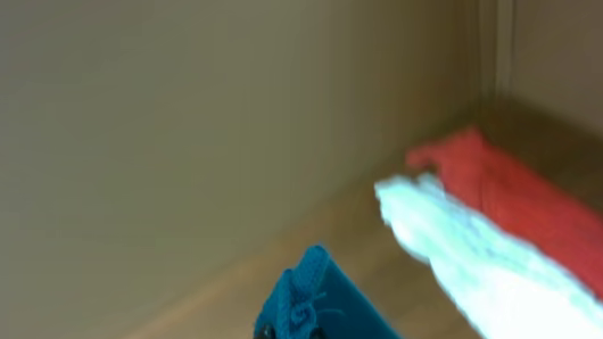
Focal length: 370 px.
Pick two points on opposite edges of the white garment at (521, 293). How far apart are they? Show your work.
Actual span ≈ 14.2 cm
Edges: (485, 338), (550, 259)
Apparent span = √((550 − 485)² + (338 − 259)²) = 102 px
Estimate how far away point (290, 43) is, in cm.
53.2
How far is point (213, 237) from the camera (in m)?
0.696
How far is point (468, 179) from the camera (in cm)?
63.6
